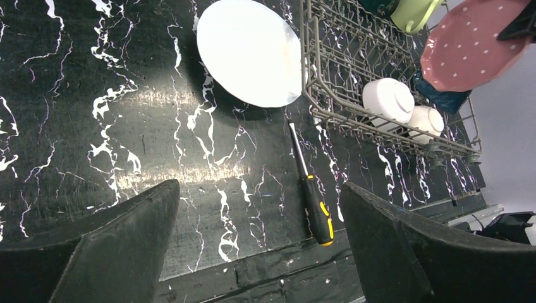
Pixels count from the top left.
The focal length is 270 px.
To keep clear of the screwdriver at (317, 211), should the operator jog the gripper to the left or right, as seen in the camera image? Left
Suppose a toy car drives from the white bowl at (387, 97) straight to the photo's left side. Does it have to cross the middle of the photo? Yes
